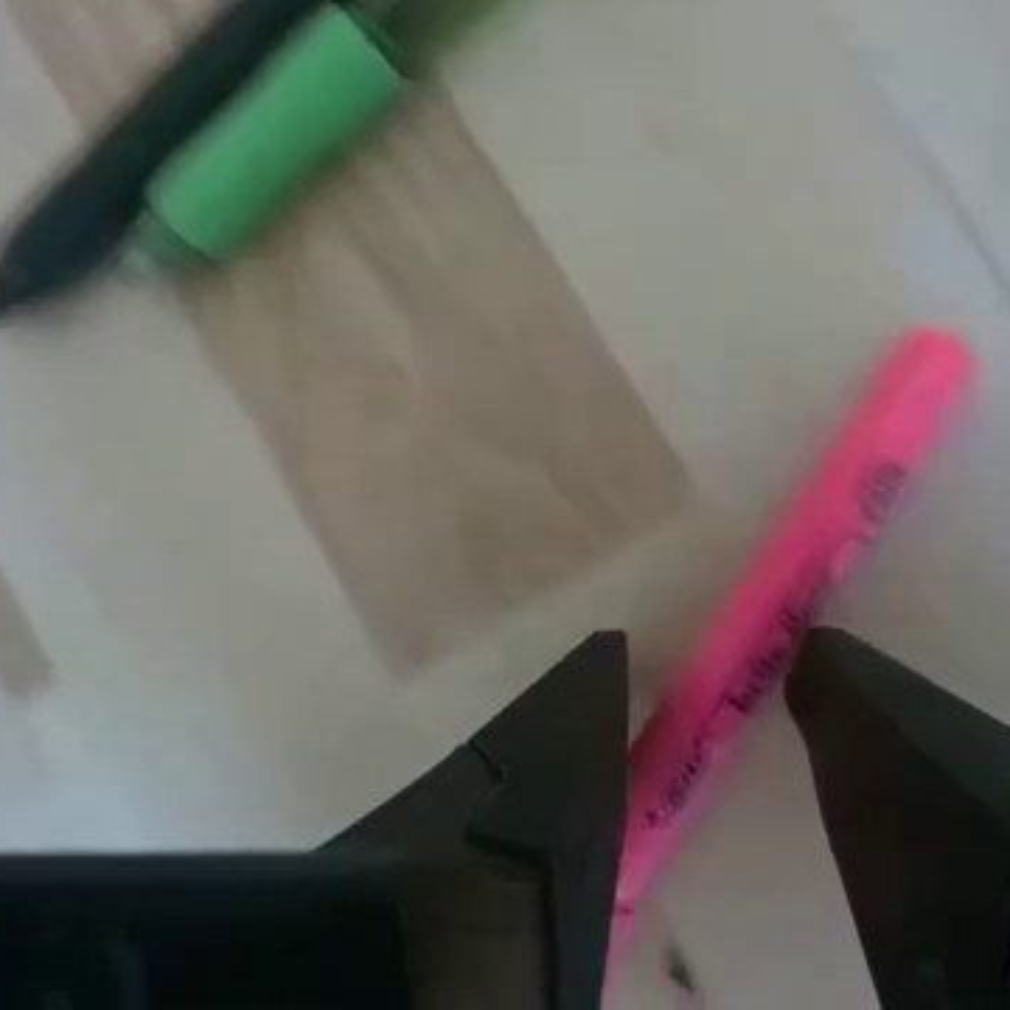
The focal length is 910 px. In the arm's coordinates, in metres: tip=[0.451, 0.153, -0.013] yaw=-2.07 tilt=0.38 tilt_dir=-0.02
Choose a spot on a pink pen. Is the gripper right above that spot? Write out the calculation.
Pink pen: pixel (817, 576)
Where the gripper would land: (724, 665)
Offset right in the picture: about 0.011 m
Offset up in the picture: about 0.012 m
Picture right, in the arm's axes = (cos(yaw), sin(yaw)) = (cos(-2.07), sin(-2.07)) = (-0.479, -0.878)
Picture up, in the arm's axes = (-sin(yaw), cos(yaw)) = (0.878, -0.479)
Move = offset right * picture right + offset up * picture up = 0.011 * (-0.479, -0.878) + 0.012 * (0.878, -0.479) = (0.005, -0.015) m
Goal = tip + move = (0.451, 0.153) + (0.005, -0.015) = (0.456, 0.138) m
Length of the move = sqrt(0.005^2 + (-0.015)^2) = 0.016 m
Lined up (within 0.02 m)? 0.016 < 0.02, so yes
